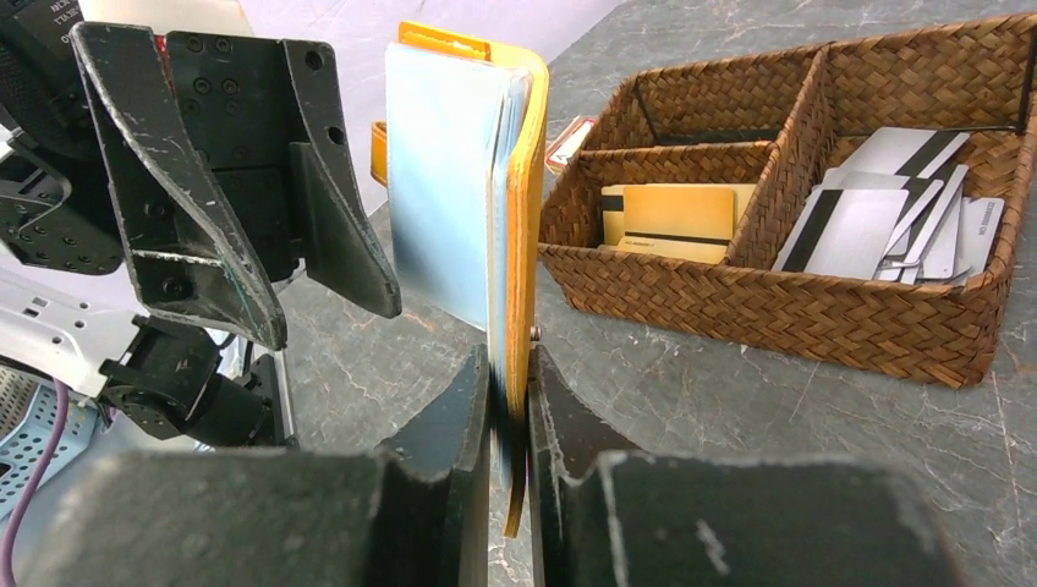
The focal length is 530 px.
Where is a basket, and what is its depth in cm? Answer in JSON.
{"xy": [941, 76], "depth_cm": 32.0}
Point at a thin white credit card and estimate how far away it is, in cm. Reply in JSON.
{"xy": [840, 232], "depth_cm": 31.7}
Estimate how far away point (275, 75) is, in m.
0.21
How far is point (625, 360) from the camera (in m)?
0.37
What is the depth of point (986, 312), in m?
0.22
